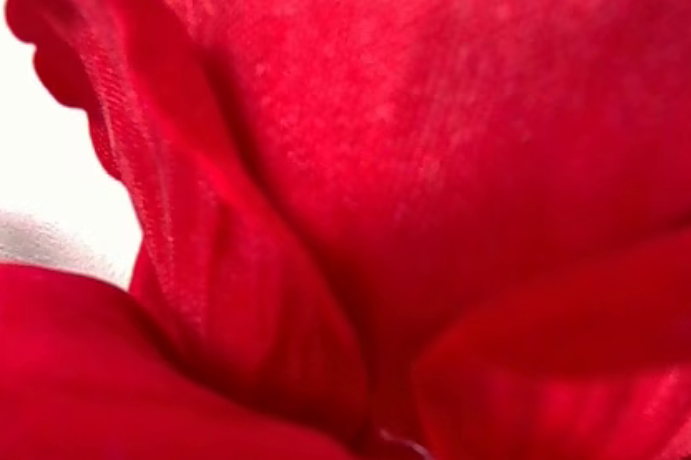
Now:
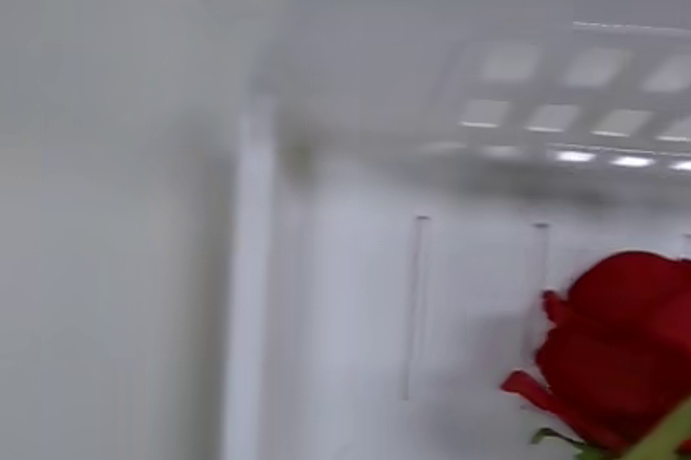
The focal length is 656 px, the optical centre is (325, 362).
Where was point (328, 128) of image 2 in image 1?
out of view
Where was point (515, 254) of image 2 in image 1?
out of view
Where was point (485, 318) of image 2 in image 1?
out of view
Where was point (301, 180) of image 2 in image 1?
out of view
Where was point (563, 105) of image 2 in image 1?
out of view
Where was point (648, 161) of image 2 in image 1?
out of view
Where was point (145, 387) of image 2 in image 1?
out of view
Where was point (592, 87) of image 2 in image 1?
out of view
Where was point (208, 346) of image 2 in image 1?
out of view
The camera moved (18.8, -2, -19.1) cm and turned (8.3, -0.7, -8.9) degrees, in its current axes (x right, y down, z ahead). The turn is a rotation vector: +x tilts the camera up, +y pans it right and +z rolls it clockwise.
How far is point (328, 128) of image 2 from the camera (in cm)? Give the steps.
Match in image 1: out of view, so can't triangulate
Depth by eye ≈ 25.0 cm
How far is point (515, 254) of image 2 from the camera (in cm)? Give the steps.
Match in image 1: out of view, so can't triangulate
Depth by eye ≈ 26.1 cm
